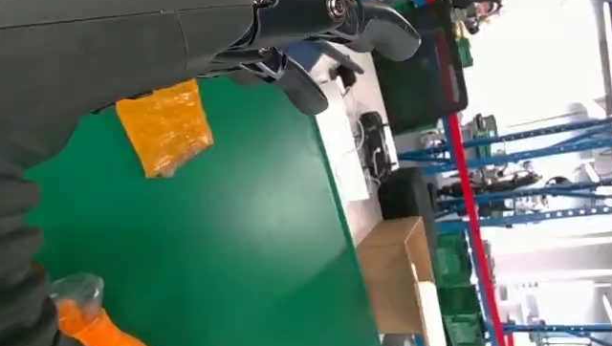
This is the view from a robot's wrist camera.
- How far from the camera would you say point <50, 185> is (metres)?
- around 0.325 meters
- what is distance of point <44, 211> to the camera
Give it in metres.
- around 0.317 meters
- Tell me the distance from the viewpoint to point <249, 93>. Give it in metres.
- around 0.625 meters
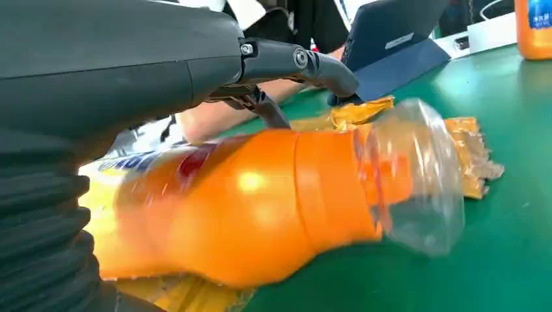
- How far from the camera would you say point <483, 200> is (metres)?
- around 0.141 meters
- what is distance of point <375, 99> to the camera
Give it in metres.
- around 0.405 meters
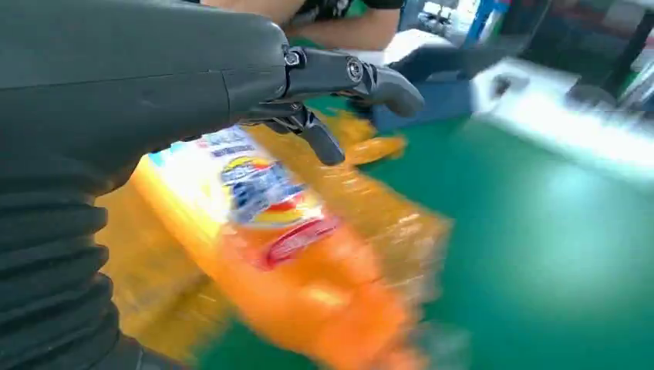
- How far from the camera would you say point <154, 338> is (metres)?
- around 0.180 meters
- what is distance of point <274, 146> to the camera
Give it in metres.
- around 0.357 meters
